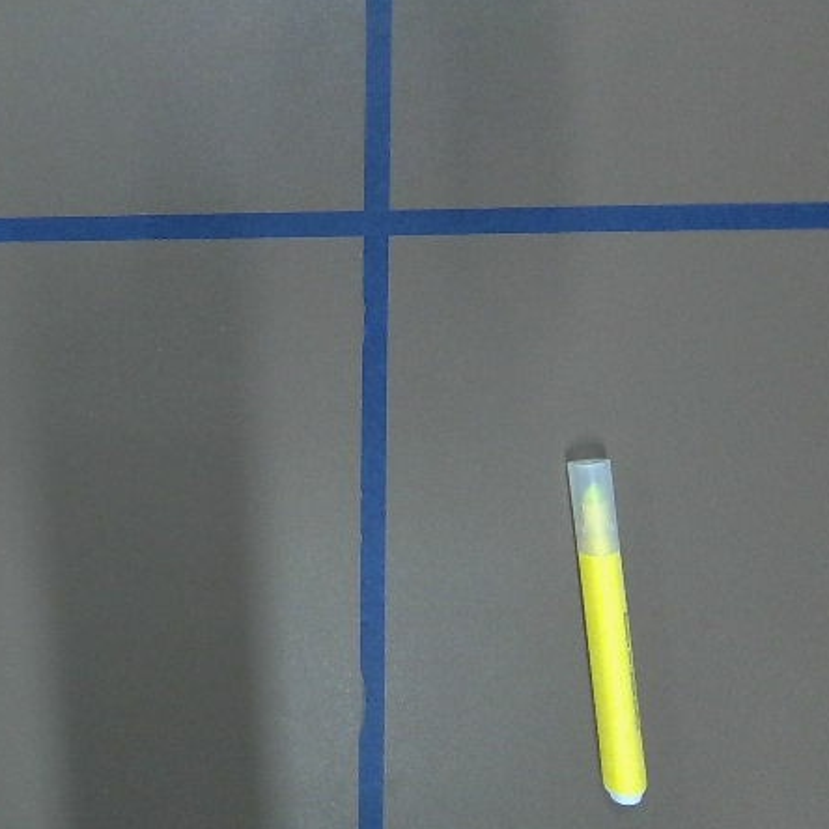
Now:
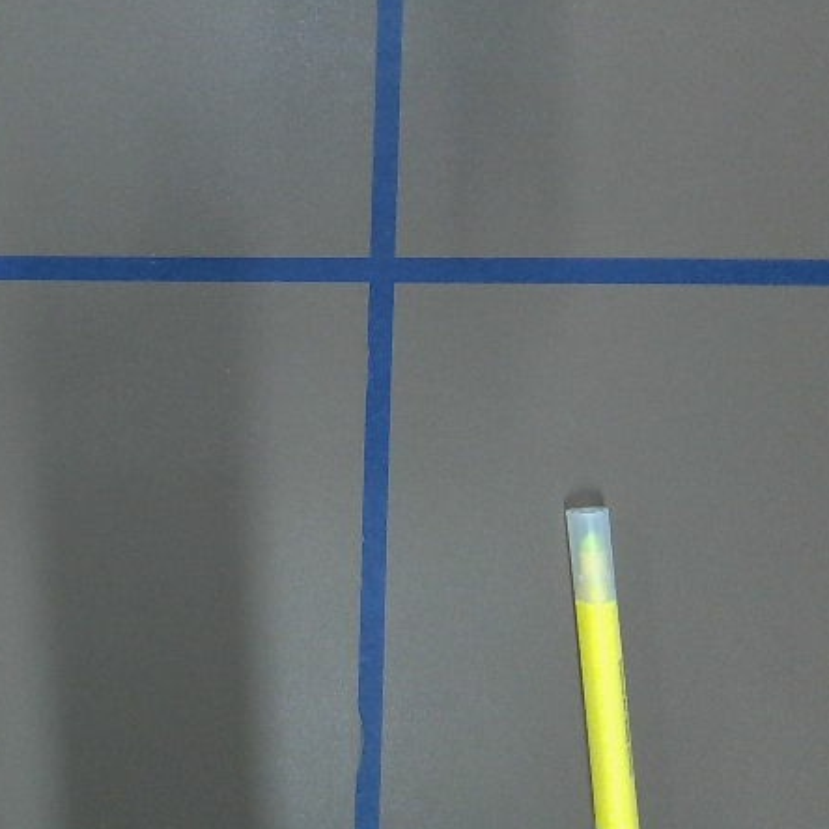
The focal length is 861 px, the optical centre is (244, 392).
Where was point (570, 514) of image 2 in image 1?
[571, 466]
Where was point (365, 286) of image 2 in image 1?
[359, 240]
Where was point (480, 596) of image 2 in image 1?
[482, 551]
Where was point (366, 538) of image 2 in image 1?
[365, 495]
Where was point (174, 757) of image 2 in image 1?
[176, 719]
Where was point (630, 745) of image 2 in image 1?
[636, 700]
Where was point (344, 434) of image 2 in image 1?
[341, 390]
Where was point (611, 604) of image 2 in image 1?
[614, 555]
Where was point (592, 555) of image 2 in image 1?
[594, 506]
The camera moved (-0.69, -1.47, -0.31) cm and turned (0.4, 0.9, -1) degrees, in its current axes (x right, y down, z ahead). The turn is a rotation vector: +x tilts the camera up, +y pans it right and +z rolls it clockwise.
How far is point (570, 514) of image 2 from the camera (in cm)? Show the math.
Same point in image 1: (571, 466)
Lens distortion: small
Without the rotation = (571, 466) rotated by (-0.4, -0.9, 1) degrees = (554, 477)
Parallax in y = 477 - 514 = -37 px
Pixels from centre = 477 - 392 = 85 px
Depth = (focal length · move down - pixels from centre · move ahead) / parallax = (861 · (-1.47) - 85 · (-0.31)) / (-37) = (-1265.67 - (-26.35)) / (-37) = -1239.32 / (-37) = 33.5 cm
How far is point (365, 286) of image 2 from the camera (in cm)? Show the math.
Same point in image 1: (359, 240)
Lens distortion: small
Without the rotation = (359, 240) rotated by (-0.4, -0.9, 1) degrees = (348, 248)
Parallax in y = 248 - 286 = -38 px
Pixels from centre = 248 - 392 = -144 px
Depth = (focal length · move down - pixels from centre · move ahead) / parallax = (861 · (-1.47) - (-144) · (-0.31)) / (-38) = (-1265.67 - 44.64) / (-38) = -1310.31 / (-38) = 34.5 cm
